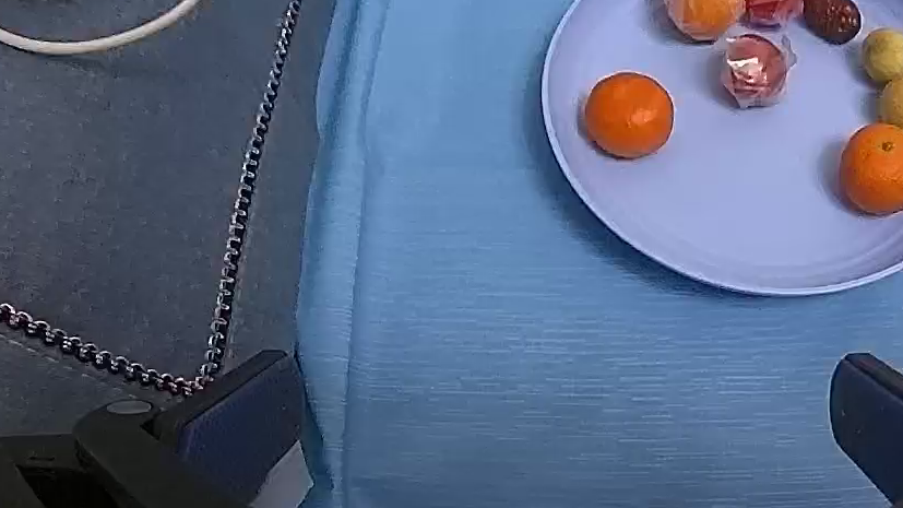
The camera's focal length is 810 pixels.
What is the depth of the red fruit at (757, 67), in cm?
36.5
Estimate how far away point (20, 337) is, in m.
0.19
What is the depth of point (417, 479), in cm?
28.5
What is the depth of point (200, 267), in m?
0.27
